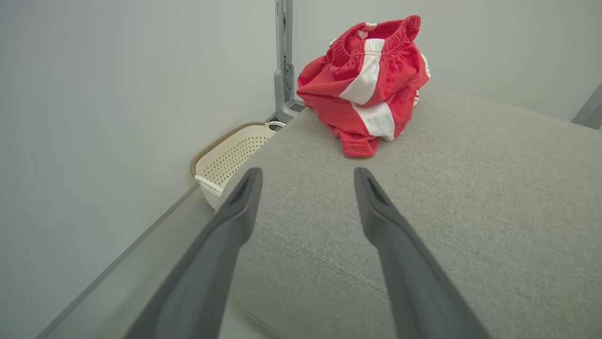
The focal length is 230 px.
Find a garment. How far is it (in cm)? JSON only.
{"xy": [366, 89], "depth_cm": 26.0}
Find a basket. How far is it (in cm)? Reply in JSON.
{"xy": [230, 155], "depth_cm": 71.6}
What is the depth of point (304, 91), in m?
0.322
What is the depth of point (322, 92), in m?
0.298
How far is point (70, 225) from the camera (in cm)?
36.3
